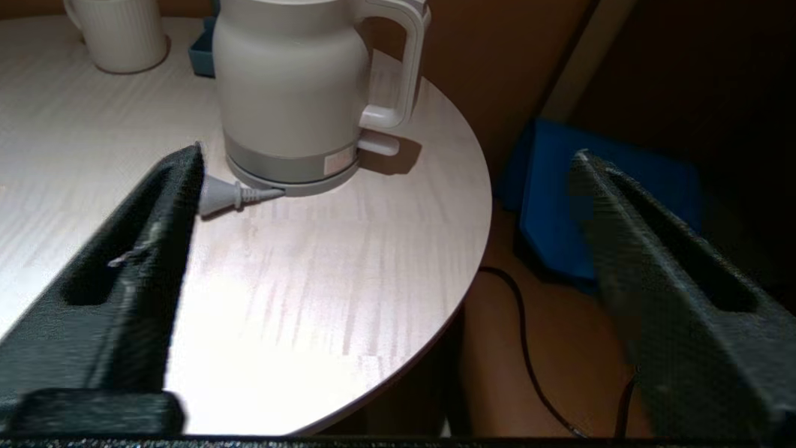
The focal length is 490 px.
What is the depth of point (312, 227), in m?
0.42
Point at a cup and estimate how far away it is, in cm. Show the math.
Position in the image: (128, 49)
Edges: (80, 30), (159, 12)
Size in the image = sqrt((159 - 80)**2 + (30 - 12)**2) = 81 px
True size ~ 9.1 cm
Distance from the camera = focal length * true size / size in the image = 490 * 9.1 / 81 = 55.0 cm
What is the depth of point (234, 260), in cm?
39.8
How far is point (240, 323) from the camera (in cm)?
35.7
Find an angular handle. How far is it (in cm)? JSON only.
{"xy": [391, 2], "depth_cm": 34.9}
